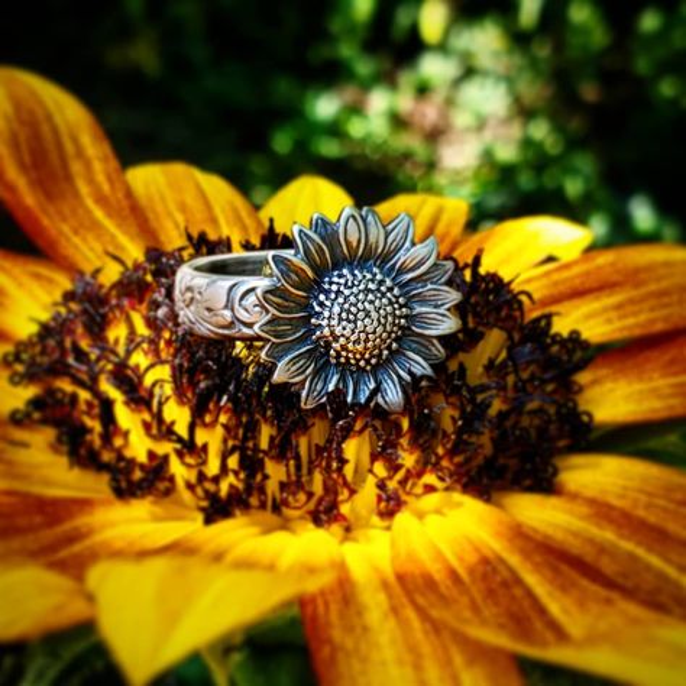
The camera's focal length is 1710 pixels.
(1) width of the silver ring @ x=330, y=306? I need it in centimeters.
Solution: 1.7
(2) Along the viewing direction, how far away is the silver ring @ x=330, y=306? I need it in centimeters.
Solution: 14.7
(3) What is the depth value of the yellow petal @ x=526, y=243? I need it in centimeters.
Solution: 17.5
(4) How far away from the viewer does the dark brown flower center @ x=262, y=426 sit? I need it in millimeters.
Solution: 145
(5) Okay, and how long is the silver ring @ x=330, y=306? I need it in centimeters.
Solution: 2.5
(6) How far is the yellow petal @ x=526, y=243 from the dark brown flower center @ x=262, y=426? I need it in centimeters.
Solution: 4.3
